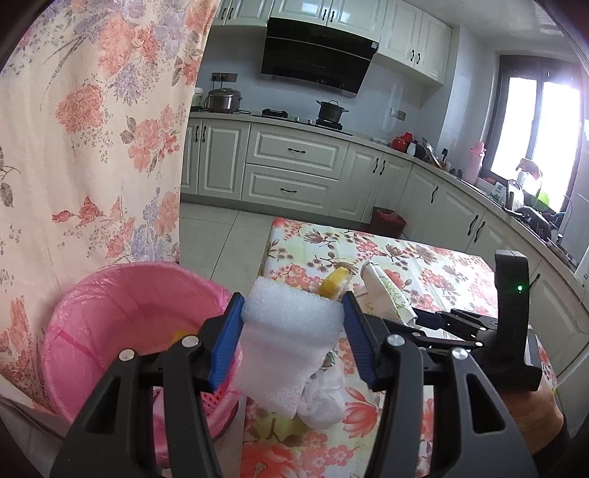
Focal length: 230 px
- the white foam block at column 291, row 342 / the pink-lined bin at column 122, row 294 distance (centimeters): 26.9
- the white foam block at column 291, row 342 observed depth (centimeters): 11.7
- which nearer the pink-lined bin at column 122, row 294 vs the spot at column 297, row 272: pink-lined bin at column 122, row 294
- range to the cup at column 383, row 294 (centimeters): 22.1
